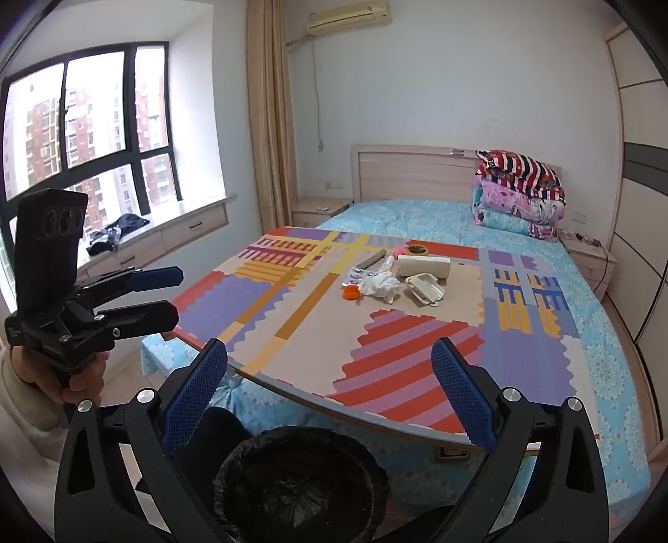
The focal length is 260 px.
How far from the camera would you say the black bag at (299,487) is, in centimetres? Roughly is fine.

about 37cm

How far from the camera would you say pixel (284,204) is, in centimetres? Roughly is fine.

about 212cm

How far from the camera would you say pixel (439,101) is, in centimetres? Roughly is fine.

about 155cm

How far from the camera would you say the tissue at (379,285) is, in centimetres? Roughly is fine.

about 43cm

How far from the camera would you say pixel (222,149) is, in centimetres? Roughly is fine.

about 162cm

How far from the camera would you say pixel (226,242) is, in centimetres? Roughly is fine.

about 183cm

